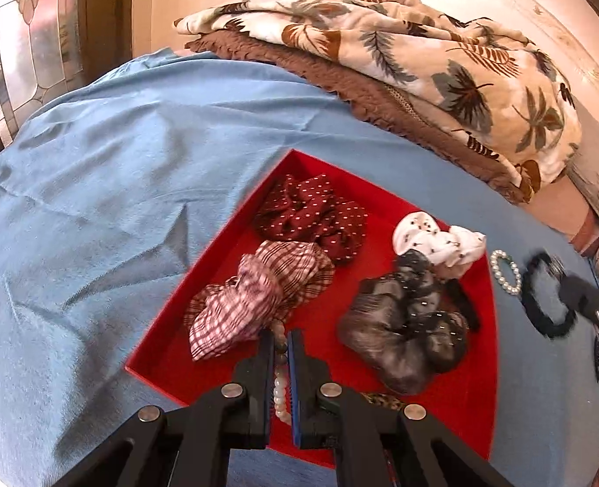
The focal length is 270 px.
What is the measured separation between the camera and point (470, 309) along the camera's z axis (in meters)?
0.194

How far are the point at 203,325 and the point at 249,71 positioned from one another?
48.2 cm

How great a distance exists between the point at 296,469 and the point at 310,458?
3.4cm

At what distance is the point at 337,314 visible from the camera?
18.8 centimetres

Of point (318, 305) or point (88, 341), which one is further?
point (318, 305)

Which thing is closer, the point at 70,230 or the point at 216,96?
the point at 70,230

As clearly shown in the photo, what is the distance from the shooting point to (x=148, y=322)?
0.150 metres

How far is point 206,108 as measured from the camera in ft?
1.094

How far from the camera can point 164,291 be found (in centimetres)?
16.7

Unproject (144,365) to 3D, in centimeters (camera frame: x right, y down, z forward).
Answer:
(-8.3, 6.5, 11.6)

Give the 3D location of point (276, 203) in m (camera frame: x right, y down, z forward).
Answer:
(-0.019, -0.032, 0.215)

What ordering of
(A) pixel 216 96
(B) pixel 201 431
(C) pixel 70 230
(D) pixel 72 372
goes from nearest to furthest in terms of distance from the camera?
(B) pixel 201 431
(D) pixel 72 372
(C) pixel 70 230
(A) pixel 216 96

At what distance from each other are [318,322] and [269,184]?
120 mm

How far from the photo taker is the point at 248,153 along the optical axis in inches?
11.60

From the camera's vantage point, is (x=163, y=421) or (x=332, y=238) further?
(x=332, y=238)

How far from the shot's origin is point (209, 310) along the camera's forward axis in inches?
4.90

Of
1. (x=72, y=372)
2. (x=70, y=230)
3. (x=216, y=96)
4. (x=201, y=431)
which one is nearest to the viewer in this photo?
(x=201, y=431)

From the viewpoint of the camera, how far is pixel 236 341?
119 millimetres

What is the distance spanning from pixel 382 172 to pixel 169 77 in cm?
41.1

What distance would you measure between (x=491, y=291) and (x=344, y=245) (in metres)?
0.156

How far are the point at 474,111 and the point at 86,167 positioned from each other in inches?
23.22

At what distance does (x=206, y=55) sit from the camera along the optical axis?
0.444 metres

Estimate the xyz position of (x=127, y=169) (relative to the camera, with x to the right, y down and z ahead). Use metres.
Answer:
(-0.179, -0.083, 0.236)
